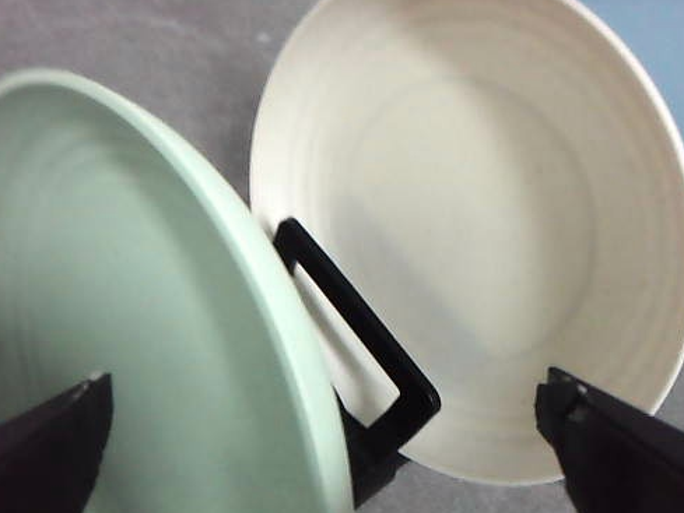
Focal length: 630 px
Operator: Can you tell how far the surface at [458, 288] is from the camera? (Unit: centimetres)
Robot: 27.4 cm
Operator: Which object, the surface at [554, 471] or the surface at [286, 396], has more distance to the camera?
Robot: the surface at [554, 471]
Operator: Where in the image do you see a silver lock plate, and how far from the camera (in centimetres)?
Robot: not in the image
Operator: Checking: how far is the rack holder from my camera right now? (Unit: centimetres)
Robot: 27.7 cm
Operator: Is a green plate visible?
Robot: yes
